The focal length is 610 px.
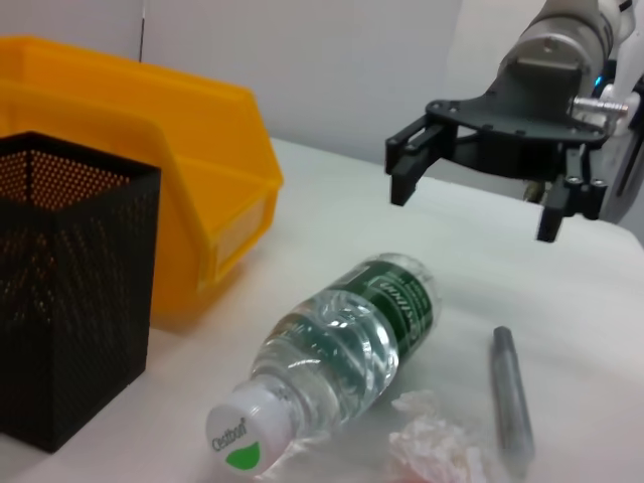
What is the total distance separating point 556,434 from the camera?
33.1 cm

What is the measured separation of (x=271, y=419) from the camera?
0.222m

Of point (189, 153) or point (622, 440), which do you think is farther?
point (189, 153)

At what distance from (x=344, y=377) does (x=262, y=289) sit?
0.533ft

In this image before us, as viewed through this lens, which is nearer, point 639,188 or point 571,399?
point 571,399

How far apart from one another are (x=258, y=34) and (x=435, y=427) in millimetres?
610

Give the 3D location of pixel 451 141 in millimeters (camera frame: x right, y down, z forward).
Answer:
(75, -57, 340)

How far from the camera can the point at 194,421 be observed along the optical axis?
285 millimetres

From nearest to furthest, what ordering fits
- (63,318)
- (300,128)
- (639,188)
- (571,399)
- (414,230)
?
(63,318) → (571,399) → (414,230) → (300,128) → (639,188)

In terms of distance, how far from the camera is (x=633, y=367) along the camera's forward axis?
0.417 meters

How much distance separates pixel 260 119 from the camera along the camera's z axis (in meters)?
0.431

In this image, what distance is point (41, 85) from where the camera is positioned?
44.6cm

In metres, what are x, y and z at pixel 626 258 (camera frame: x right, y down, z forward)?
(0.314, 0.014, 0.626)

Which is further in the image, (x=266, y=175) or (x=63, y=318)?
(x=266, y=175)

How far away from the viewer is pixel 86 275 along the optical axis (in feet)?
0.777

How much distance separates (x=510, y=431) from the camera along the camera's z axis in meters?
0.319

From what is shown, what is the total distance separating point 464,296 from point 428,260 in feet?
0.206

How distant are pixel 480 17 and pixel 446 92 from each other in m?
0.095

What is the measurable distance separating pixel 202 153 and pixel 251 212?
74 millimetres

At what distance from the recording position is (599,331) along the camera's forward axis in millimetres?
458

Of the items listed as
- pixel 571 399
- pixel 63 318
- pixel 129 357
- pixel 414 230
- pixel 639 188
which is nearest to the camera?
pixel 63 318

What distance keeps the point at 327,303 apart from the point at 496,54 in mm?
594

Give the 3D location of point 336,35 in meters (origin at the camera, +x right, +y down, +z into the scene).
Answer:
(0.027, -0.263, 0.776)
